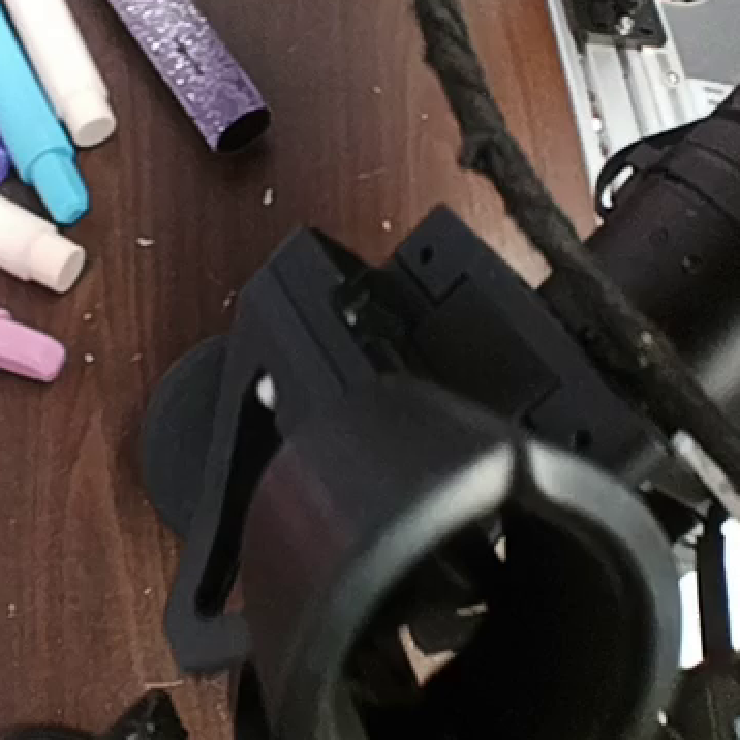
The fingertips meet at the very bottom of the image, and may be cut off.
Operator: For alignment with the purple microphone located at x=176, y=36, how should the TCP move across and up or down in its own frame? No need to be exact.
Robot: left: 11 cm; up: 11 cm
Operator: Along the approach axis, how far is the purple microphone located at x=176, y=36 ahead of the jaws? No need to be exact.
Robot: 32 cm
